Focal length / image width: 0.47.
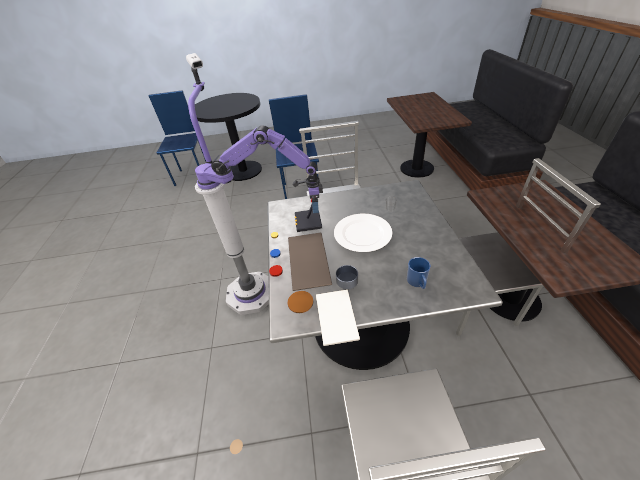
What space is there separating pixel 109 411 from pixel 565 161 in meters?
4.522

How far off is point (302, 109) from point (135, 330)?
2.324 metres

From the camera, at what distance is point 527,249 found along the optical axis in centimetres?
160.1

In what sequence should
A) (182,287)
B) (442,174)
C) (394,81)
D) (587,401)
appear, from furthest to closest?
(394,81)
(442,174)
(182,287)
(587,401)

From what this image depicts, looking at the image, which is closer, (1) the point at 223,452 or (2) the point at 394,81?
(1) the point at 223,452

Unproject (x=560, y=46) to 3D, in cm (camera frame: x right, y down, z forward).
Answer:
(292.1, -235.0, 381.2)

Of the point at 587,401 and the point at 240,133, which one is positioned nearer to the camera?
the point at 587,401

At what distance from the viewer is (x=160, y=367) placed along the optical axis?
2.004 meters

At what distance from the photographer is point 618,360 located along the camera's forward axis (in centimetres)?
180.0

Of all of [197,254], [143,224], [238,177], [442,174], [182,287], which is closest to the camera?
[182,287]

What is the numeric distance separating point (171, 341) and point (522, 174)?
3.272m

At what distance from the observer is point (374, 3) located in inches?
151.48

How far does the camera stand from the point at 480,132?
3052mm

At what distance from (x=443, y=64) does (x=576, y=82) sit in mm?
1597

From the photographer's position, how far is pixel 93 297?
249.0cm

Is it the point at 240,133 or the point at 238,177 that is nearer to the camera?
the point at 238,177

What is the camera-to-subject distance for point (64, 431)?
1769 mm

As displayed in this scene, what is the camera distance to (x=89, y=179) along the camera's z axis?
3.948 m

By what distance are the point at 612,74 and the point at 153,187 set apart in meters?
5.123

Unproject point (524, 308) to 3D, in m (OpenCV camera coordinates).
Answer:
(1.230, 0.412, 1.888)

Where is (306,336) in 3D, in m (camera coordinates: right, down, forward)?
(-0.054, 0.383, 1.245)

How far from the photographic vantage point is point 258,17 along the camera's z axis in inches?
149.18

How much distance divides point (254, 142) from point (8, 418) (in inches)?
85.95
